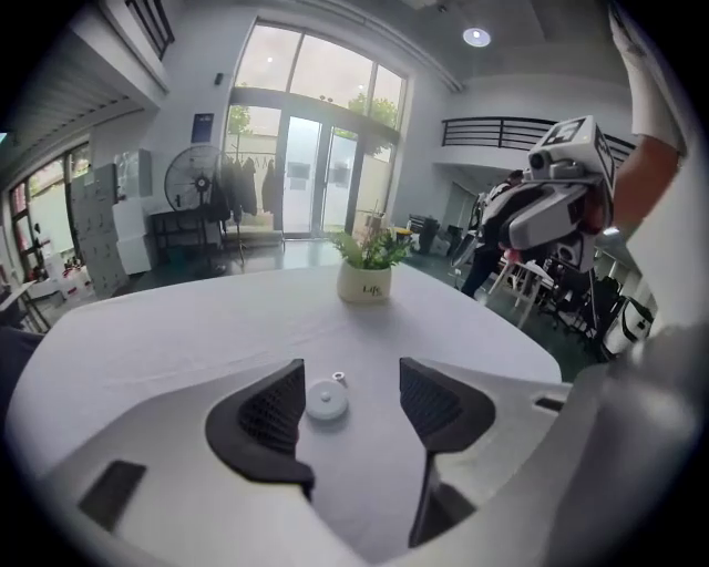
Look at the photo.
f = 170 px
### Distance of the tape measure at <328, 400> from the lens? I need it in centimeters. No need to be exact. Use a full sentence.
The distance from the camera to the tape measure at <328, 400> is 17 centimetres.

### Distance of the point at <227, 186> from the lens? I need it in centimeters. No need to be exact. Use a full sentence.
The distance from the camera to the point at <227, 186> is 191 centimetres.

### Distance of the point at <506, 292> from the lens? I need it in centimeters. No need to be exact. Use a full sentence.
The distance from the camera to the point at <506, 292> is 258 centimetres.

